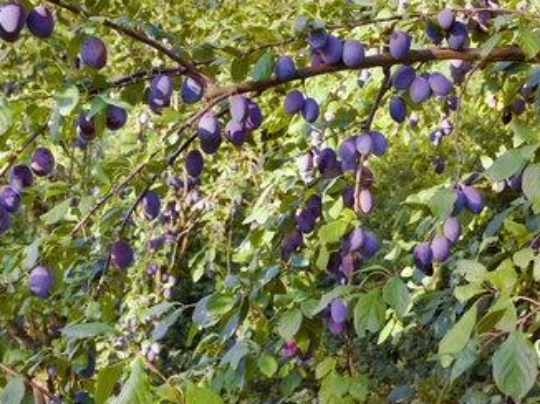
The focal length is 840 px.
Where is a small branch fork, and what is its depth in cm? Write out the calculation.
Pixel: (368, 128)
Opposite edges: (353, 204), (386, 67)
Apparent span = √((386 - 353)² + (204 - 67)²) = 141 px
Physical span ≈ 20.2 cm
Depth = focal length × physical span / apparent span = 840 × 20.2 / 141 = 120.3 cm
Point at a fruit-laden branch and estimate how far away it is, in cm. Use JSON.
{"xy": [409, 57], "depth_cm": 114.9}
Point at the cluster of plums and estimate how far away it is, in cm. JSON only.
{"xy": [42, 28], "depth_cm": 105.5}
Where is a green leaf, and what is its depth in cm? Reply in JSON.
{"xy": [133, 399], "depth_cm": 89.2}
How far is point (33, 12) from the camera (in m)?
1.057
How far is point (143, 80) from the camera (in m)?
1.128
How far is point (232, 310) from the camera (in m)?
1.199
